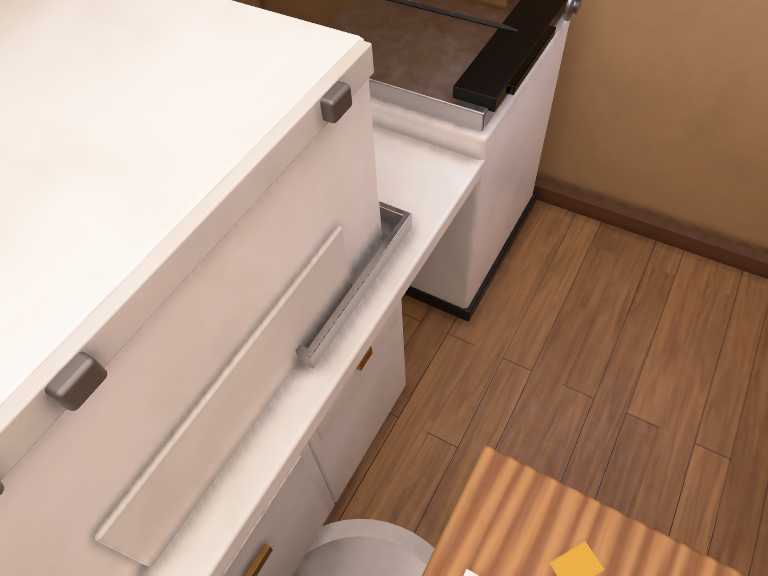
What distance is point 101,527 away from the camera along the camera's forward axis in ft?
3.335

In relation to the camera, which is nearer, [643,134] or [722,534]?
[722,534]

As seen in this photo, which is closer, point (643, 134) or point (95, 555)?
point (95, 555)

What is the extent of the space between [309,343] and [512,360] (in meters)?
1.244

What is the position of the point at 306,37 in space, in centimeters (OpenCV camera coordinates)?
(-15.7, -50.8, 119.2)

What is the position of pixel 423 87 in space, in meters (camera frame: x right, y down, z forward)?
(0.122, -0.620, 1.817)

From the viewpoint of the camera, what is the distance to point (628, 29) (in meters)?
2.216

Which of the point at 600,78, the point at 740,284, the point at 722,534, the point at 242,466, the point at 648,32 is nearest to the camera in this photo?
the point at 242,466

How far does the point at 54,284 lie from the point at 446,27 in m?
1.600

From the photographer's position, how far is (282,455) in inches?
52.38

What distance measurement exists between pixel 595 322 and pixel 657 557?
1423 millimetres

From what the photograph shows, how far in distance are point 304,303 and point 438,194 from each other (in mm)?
624

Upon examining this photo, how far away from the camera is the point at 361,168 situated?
139.6 centimetres

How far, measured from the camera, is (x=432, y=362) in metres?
2.488

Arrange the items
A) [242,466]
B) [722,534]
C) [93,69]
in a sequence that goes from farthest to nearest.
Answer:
[722,534] > [242,466] > [93,69]

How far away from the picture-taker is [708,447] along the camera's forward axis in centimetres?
221.8

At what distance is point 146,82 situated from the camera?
113.3cm

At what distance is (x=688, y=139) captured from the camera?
242.2 centimetres

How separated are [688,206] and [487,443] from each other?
4.697 ft

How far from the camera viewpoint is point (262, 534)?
159.4 centimetres

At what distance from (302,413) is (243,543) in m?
0.411

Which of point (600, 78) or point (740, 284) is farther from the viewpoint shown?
point (740, 284)

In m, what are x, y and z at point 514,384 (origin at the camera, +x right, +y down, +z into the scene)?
(0.535, 0.396, 2.409)
